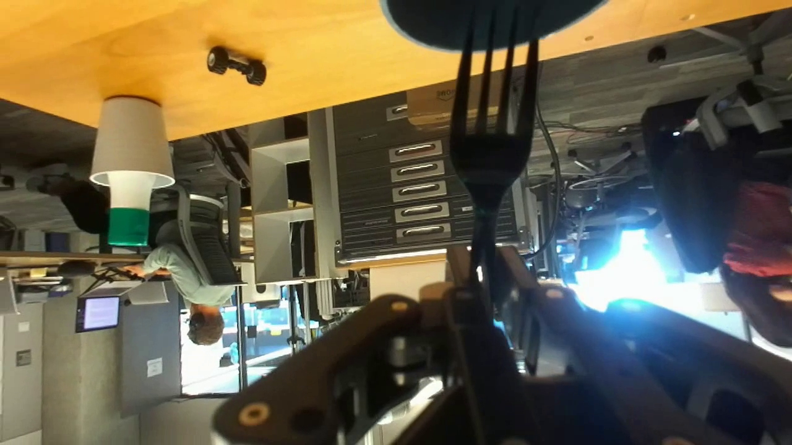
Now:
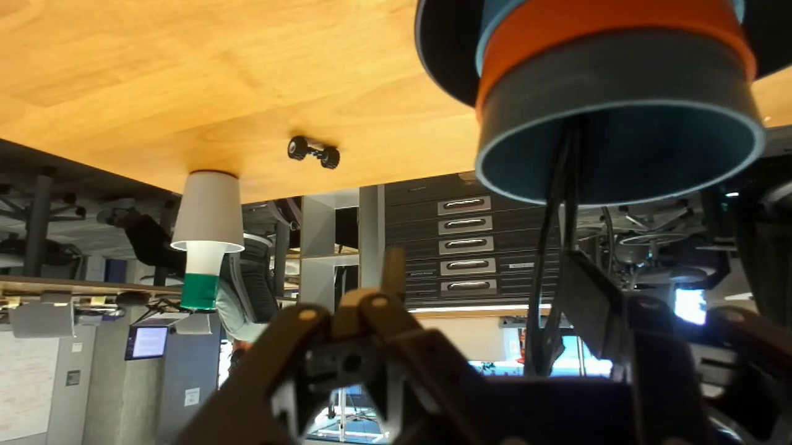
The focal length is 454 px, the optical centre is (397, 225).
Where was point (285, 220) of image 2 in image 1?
[234, 178]
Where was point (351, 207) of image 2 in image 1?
[302, 161]
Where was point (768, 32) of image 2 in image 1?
out of view
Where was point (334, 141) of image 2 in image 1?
[258, 53]
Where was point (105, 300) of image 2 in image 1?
[46, 273]
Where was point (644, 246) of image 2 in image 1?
[592, 191]
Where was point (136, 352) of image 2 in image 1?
[87, 324]
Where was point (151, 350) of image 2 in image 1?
[103, 321]
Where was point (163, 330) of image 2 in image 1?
[115, 300]
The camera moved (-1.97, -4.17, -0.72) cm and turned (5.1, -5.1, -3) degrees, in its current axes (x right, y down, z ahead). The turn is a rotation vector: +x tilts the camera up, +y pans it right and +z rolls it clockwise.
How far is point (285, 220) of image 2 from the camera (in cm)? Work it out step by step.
Same point in image 1: (234, 178)
Lens distortion: small
Corrected for the turn = (234, 178) rotated by (-5.1, 5.1, 3) degrees = (281, 212)
Disparity in y = 212 - 220 = -8 px, too small to triangulate
Depth by eye ~ 225.3 cm
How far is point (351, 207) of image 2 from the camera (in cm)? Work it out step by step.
Same point in image 1: (302, 161)
Lens distortion: small
Corrected for the turn = (302, 161) rotated by (-5.1, 5.1, 3) degrees = (347, 199)
Disparity in y = 199 - 207 = -8 px, too small to triangulate
Depth by eye ~ 219.9 cm
